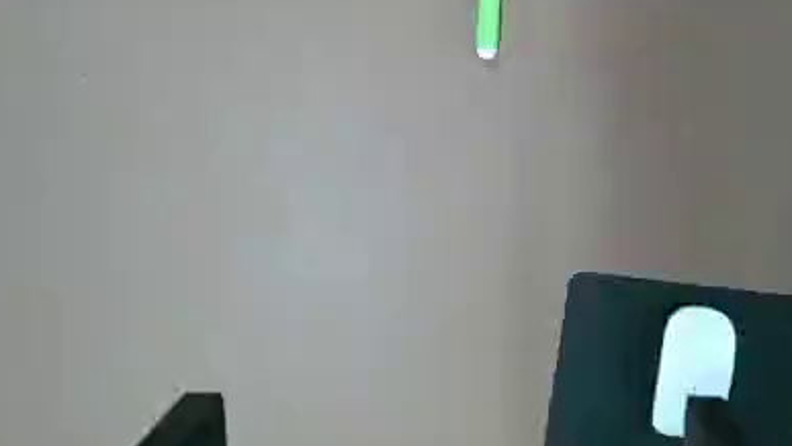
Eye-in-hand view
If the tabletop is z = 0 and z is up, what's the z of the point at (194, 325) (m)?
0.000
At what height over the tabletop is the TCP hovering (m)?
0.458
